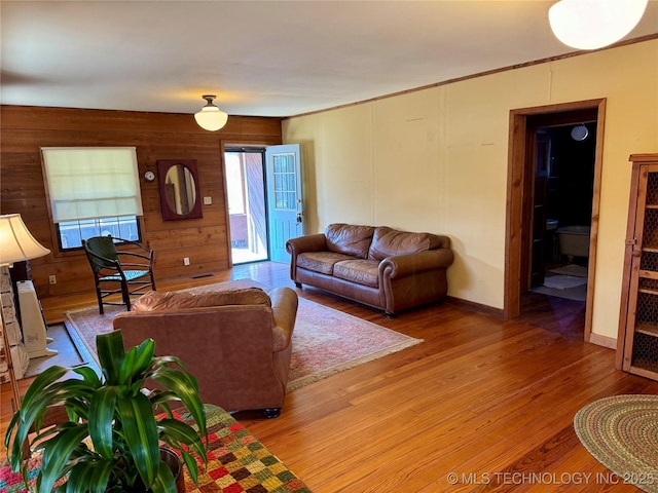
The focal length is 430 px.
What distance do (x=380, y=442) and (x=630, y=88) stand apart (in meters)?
3.14

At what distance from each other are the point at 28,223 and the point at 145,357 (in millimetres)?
5555

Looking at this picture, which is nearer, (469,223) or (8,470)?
(8,470)

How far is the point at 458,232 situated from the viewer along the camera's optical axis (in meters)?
4.71

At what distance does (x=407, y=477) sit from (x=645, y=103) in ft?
10.2

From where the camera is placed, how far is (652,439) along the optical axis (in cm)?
236

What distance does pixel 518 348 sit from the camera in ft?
11.9

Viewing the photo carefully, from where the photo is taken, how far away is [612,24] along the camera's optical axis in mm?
1986

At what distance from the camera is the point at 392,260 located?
4.34 metres

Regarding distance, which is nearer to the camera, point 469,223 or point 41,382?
point 41,382

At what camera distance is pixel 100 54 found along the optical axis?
3.16 meters

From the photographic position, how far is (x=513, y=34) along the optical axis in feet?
9.84

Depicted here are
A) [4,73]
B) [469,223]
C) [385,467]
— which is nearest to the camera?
[385,467]

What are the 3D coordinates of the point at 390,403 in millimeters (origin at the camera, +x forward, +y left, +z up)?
(2830, -405, -1038)

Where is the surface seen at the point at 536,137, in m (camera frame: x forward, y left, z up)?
(4.95, -2.40, 1.27)

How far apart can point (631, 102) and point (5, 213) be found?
21.4 feet

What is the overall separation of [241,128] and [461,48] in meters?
4.34

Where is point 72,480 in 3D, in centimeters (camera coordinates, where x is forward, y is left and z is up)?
(85, 51, -46)

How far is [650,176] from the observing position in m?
2.90

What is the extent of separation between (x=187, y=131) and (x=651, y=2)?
5573 mm

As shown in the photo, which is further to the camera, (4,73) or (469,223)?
(469,223)

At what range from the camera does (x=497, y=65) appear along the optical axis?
3932 mm

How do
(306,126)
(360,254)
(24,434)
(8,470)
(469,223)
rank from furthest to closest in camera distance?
(306,126) > (360,254) > (469,223) > (8,470) > (24,434)
